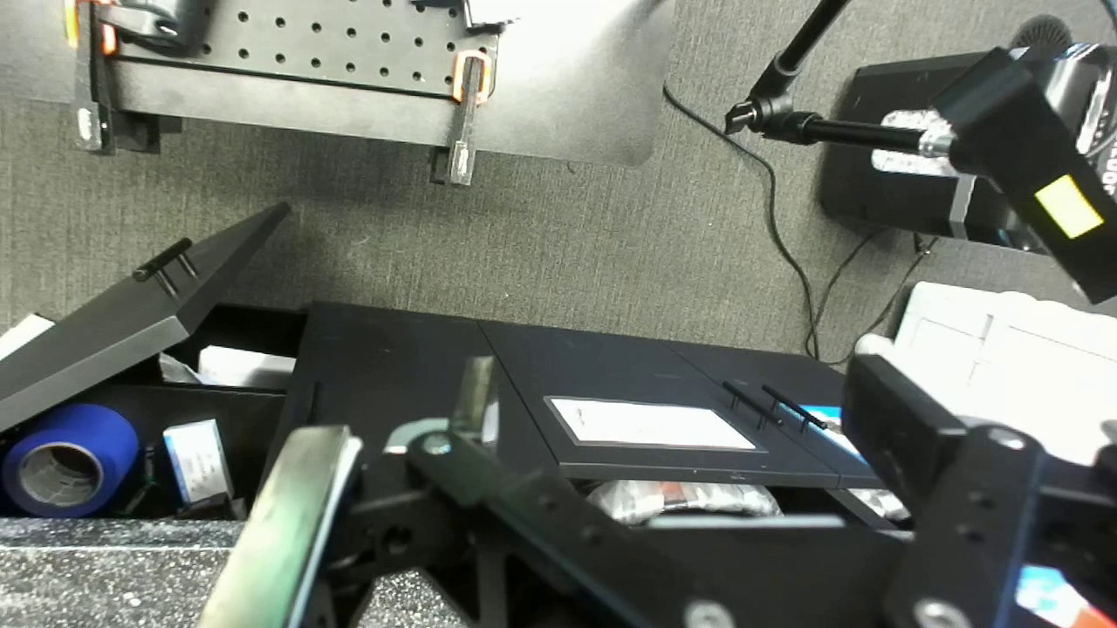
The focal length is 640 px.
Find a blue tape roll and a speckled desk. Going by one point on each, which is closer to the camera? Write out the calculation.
Blue tape roll: pixel (98, 436), depth ≈ 74.0 cm
Speckled desk: pixel (96, 579), depth ≈ 42.6 cm
Comparison: 42.6 < 74.0
Closer to the camera: speckled desk
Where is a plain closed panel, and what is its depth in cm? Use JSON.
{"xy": [394, 358], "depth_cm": 94.5}
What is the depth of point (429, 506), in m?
0.114
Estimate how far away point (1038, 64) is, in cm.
100.3
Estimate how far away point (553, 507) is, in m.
0.089
